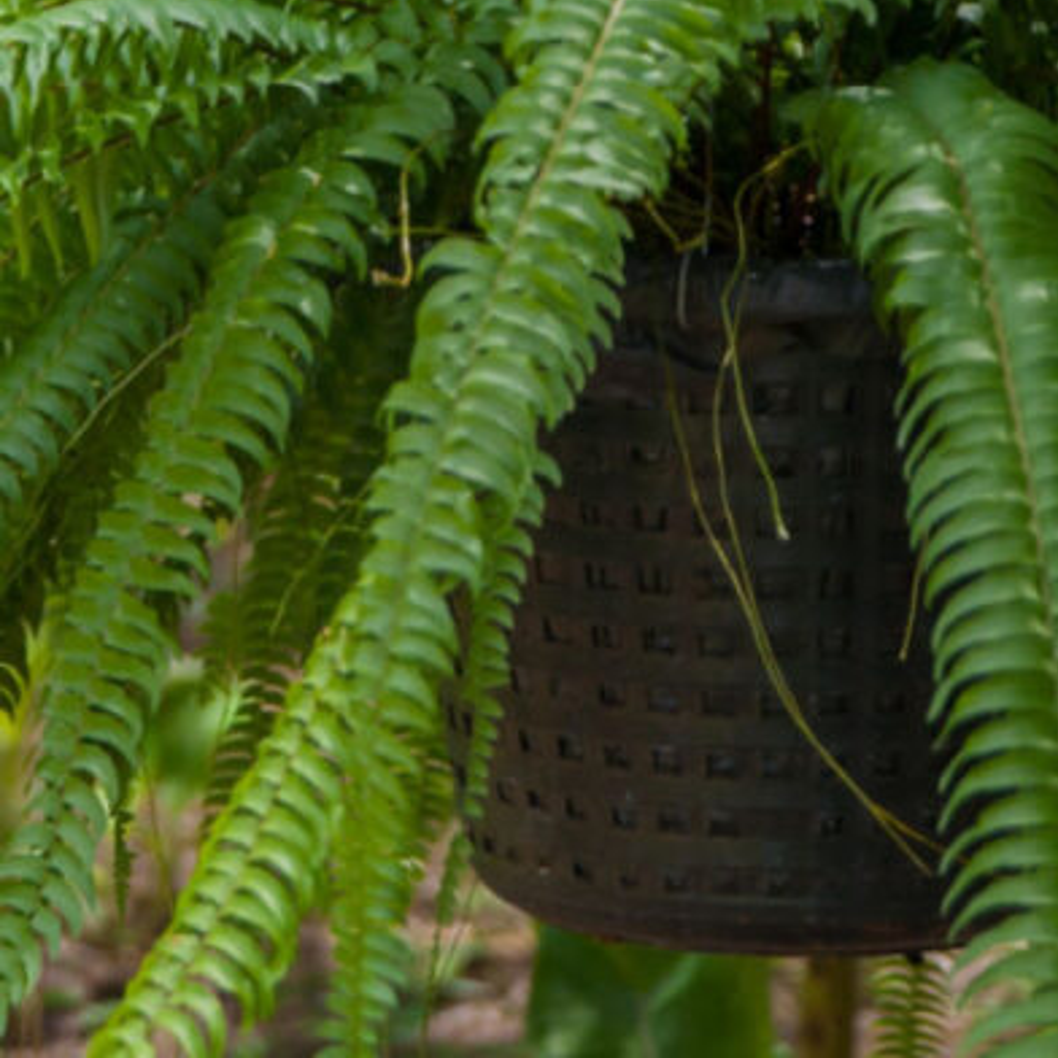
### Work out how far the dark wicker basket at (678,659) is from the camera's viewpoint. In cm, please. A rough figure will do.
Looking through the camera, the dark wicker basket at (678,659) is about 144 cm away.

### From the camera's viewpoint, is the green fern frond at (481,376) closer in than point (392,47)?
yes

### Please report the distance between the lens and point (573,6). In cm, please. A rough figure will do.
The photo places point (573,6) at a depth of 130 cm.

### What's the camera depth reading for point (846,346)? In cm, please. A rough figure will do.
The distance from the camera to point (846,346) is 141 cm.

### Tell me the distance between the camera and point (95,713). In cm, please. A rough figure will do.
The range from the camera to point (95,713) is 138 cm.

